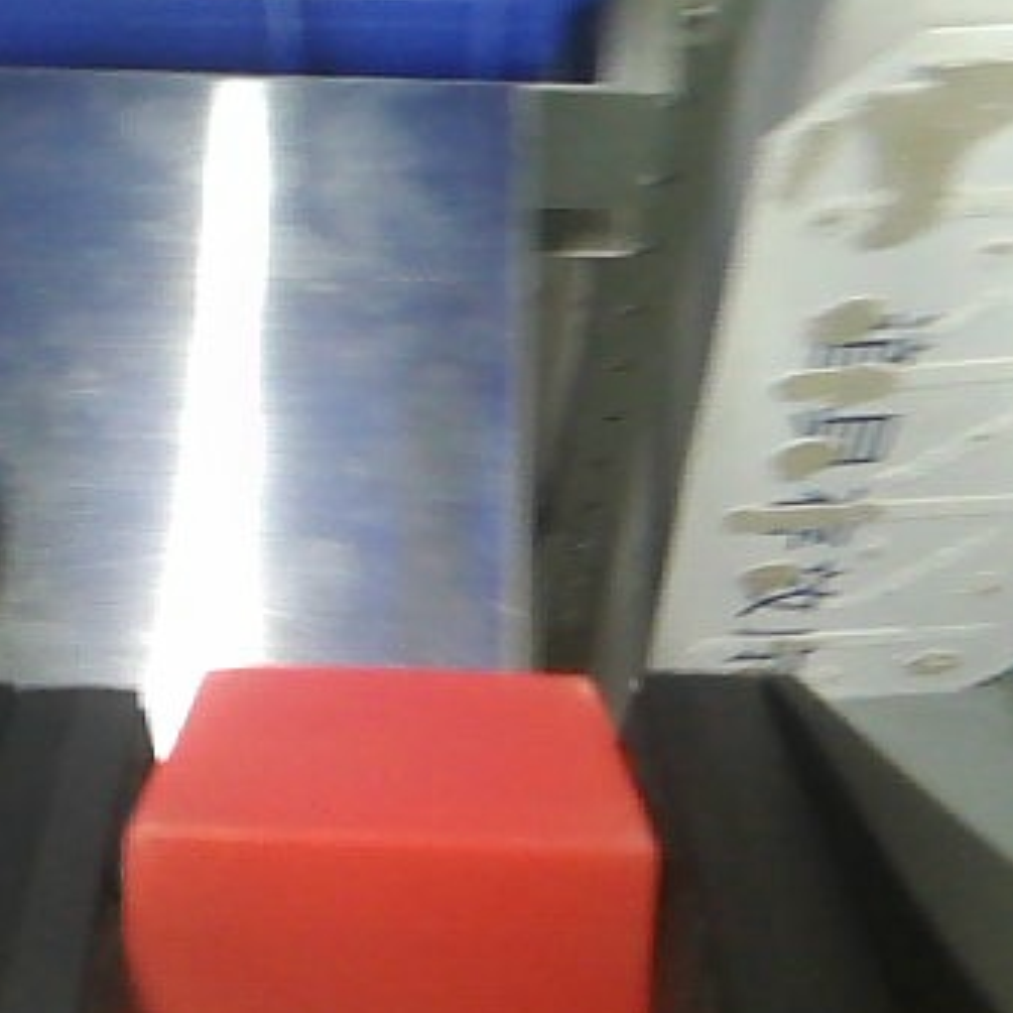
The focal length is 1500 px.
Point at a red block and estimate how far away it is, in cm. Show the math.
Location: (394, 866)
Opposite edges: (125, 910), (651, 910)
Size in pixels = 651 - 125 = 526 px
Real size: about 3.2 cm
Depth = focal length * real size / size in pixels = 1500 * 3.2 / 526 = 9.1 cm
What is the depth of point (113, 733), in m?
0.103
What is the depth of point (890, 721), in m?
1.200
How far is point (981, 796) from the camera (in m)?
1.158
